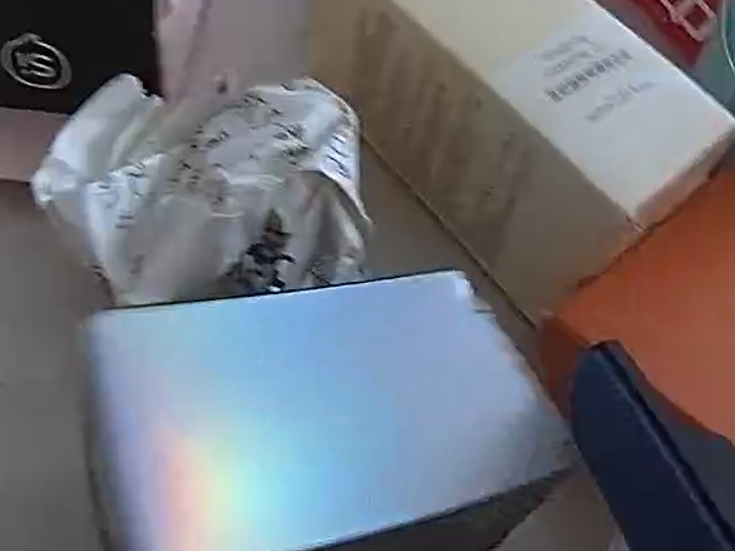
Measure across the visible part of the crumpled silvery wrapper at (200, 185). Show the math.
Physical size ≈ 5.8 cm
Opposite edges: (37, 202), (360, 169)
Apparent size = √((360 - 37)² + (202 - 169)²) = 325 px
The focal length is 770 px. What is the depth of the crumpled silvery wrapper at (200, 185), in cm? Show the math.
Distance from the camera = focal length × physical size / apparent size = 770 × 5.8 / 325 = 13.7 cm
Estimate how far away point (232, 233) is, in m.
0.129
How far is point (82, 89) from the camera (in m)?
0.177
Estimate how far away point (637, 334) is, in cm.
12.3
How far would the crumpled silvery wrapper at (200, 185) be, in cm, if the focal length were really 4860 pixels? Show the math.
Distance from the camera = focal length × physical size / apparent size = 4860 × 5.8 / 325 = 86.7 cm
